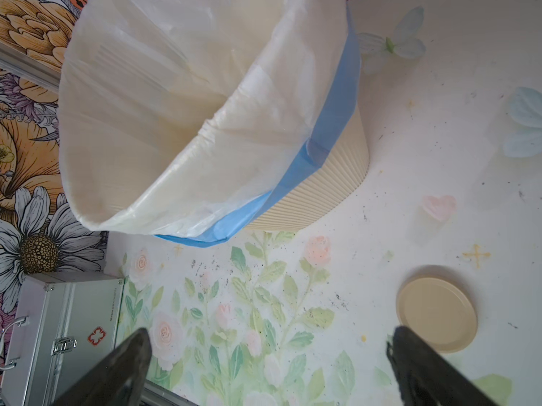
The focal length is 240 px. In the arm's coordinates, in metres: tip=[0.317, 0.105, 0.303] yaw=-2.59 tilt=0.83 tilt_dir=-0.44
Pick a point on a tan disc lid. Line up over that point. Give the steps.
Tan disc lid: pixel (435, 309)
Where the gripper would land: (378, 278)
Gap right in the image ≈ 0.062 m
Gap up in the image ≈ -0.029 m
Image right, in the arm's axes = (cos(yaw), sin(yaw)) = (cos(-2.59), sin(-2.59)) = (-0.852, -0.524)
Image up, in the arm's axes = (-sin(yaw), cos(yaw)) = (0.524, -0.852)
Move = gap right * image right + gap up * image up = 0.062 * (-0.852, -0.524) + (-0.029) * (0.524, -0.852) = (-0.068, -0.008) m
New position = tip + move = (0.317, 0.105) + (-0.068, -0.008) = (0.249, 0.097) m
Length of the move = sqrt((-0.068)^2 + (-0.008)^2) = 0.068 m
Already lined up (within 0.02 m)? 0.068 >= 0.02, so no
